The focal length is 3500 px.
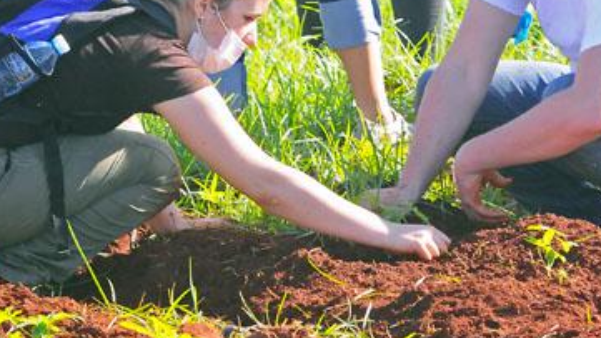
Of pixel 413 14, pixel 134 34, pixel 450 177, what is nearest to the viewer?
pixel 134 34

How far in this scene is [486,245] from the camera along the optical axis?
30.1 ft

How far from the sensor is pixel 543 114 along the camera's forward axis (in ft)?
29.4

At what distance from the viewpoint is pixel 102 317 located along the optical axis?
8.56 meters

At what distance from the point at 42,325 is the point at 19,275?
4.54ft

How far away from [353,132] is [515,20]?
62.2 inches

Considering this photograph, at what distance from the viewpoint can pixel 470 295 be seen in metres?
8.62

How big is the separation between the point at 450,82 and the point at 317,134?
5.45 ft

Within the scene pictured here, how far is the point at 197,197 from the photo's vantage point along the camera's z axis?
35.4ft

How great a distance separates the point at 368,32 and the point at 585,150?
1.75 metres

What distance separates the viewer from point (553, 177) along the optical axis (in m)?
9.90

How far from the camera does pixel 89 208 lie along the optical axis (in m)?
9.51

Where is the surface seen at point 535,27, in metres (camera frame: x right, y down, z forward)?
(0.89, -0.54, 13.32)

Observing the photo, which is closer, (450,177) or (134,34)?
(134,34)

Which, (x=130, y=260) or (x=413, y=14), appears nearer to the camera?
(x=130, y=260)

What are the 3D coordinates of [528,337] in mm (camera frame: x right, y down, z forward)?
(528, 389, 8124)

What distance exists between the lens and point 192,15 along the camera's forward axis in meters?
9.13

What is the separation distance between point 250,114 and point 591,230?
8.22 ft

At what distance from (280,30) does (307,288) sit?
16.2ft

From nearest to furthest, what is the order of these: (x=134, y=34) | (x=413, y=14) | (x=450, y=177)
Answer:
(x=134, y=34) < (x=450, y=177) < (x=413, y=14)

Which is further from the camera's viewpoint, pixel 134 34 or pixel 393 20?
pixel 393 20

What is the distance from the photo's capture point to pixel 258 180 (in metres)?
8.74

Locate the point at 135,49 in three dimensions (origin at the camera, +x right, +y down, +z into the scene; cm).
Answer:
(-41, -30, 871)
